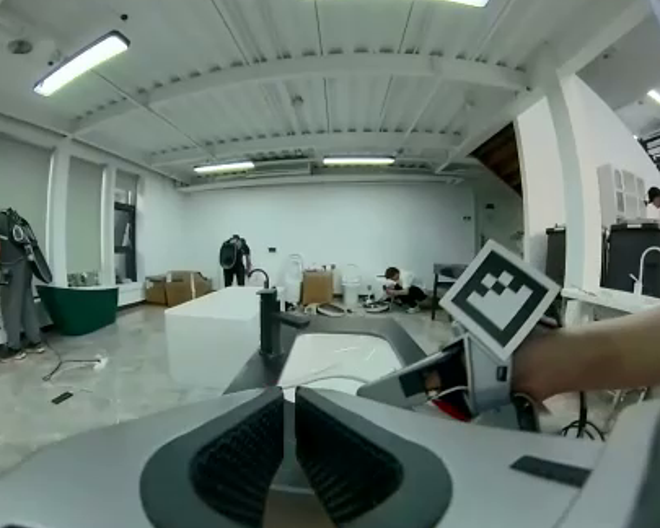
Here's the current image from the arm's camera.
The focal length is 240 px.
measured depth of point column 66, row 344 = 170 centimeters
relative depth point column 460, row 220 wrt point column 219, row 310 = 293 centimeters
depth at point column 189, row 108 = 256 centimeters
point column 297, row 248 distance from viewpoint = 489 centimeters
